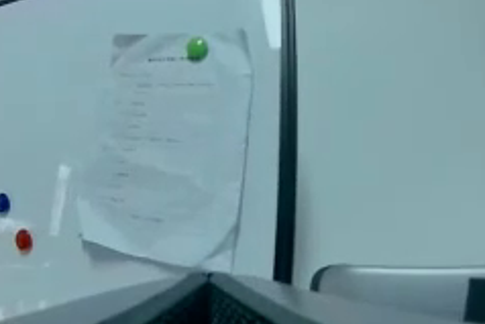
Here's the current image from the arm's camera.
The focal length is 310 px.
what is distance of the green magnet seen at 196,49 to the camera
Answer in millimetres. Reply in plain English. Looking through the camera, the green magnet seen at 196,49 is about 412 millimetres away.
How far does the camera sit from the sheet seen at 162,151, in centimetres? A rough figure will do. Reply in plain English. In camera coordinates, the sheet seen at 162,151 has a depth of 38 centimetres.
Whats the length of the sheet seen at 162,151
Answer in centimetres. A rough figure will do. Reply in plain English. The physical length of the sheet seen at 162,151 comes to roughly 30 centimetres.
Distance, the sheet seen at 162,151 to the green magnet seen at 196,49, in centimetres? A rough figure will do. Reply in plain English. A string stretched from the sheet seen at 162,151 to the green magnet seen at 196,49 would measure 15 centimetres.
